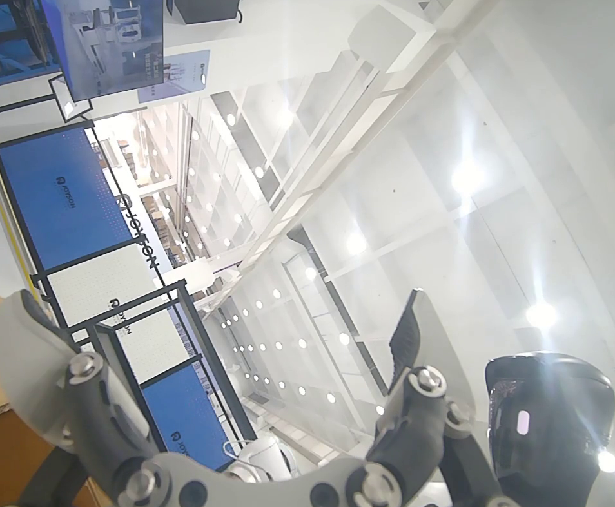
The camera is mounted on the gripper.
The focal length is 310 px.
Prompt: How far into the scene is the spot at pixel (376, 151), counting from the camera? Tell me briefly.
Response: Depth: 5.68 m.

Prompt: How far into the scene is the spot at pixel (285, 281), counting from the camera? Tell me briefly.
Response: Depth: 6.97 m.

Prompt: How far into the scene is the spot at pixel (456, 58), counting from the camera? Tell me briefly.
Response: Depth: 4.81 m.

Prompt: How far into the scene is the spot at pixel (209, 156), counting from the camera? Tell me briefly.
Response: Depth: 6.27 m.

